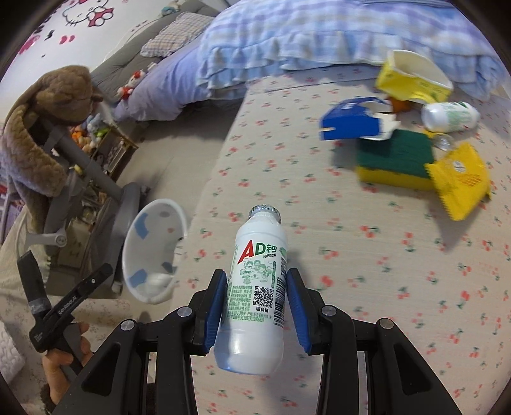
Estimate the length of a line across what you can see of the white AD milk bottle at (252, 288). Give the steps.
Actual span ≈ 3.3 cm
Edge pixels: (227, 284), (284, 295)
Apparent span = √((284 − 227)² + (295 − 284)²) = 58 px
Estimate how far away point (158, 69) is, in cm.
67.3
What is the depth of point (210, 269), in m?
0.225
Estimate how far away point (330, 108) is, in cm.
23.0
